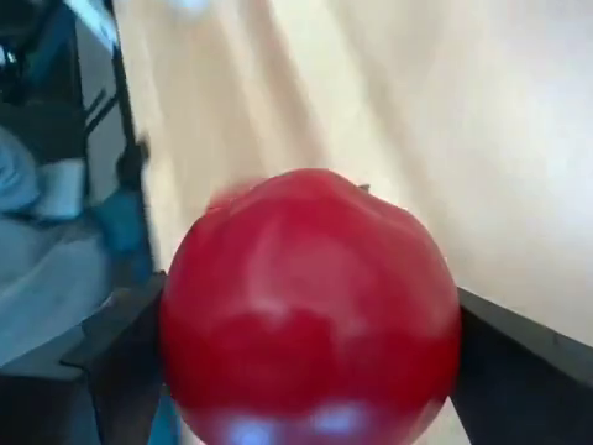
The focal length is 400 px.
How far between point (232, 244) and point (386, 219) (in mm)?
30

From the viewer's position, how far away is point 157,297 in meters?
0.086

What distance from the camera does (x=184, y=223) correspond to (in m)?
0.323

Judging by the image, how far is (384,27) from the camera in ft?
0.745

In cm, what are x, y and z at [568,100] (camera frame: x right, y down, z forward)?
(11.3, -5.0, 17.2)

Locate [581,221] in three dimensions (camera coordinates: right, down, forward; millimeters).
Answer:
(113, 0, 166)

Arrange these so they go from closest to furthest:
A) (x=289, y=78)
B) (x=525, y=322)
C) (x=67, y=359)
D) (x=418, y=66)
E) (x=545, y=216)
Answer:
(x=67, y=359) < (x=525, y=322) < (x=545, y=216) < (x=418, y=66) < (x=289, y=78)

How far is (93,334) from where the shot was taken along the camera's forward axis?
6.7 centimetres

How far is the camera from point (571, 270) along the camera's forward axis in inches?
6.56

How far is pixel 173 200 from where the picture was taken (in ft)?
1.094

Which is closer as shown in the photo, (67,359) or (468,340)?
(67,359)

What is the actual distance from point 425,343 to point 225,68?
28.6 centimetres

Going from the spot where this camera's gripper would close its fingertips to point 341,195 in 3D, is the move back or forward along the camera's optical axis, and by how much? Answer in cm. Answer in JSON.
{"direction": "back", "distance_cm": 3.2}

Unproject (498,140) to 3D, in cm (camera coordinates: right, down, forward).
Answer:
(9.1, -3.7, 18.7)

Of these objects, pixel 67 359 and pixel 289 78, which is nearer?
pixel 67 359

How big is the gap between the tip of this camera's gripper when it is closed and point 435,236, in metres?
0.112

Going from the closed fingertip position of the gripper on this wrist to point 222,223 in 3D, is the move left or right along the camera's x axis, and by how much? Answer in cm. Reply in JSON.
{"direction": "left", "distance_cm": 1.8}

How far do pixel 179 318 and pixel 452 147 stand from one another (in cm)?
16.7

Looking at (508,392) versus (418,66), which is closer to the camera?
(508,392)

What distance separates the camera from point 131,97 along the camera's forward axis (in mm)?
392

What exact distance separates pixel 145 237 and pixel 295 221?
1.020 feet

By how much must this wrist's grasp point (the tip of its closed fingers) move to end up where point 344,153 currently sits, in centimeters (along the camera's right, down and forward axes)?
(2.4, -5.9, 12.6)

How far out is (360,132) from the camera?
0.231m

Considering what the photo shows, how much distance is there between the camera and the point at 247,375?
0.067 m

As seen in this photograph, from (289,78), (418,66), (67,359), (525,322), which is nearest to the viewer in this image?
(67,359)

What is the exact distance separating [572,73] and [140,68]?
0.356m
